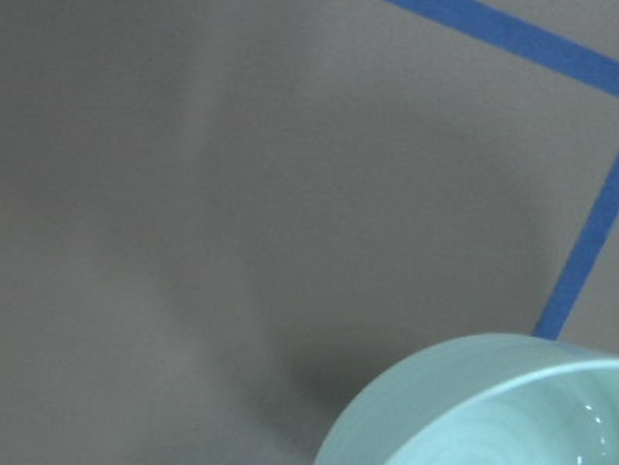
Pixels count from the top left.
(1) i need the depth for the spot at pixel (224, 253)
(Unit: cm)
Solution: 20.1 centimetres.
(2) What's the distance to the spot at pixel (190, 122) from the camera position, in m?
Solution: 0.190 metres.
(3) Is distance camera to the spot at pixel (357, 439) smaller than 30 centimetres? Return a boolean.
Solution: True
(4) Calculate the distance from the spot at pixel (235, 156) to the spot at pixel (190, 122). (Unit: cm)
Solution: 1.7 centimetres.
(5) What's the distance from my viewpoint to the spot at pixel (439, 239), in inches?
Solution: 8.3 inches.
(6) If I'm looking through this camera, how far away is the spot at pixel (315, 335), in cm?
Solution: 21.2 centimetres.
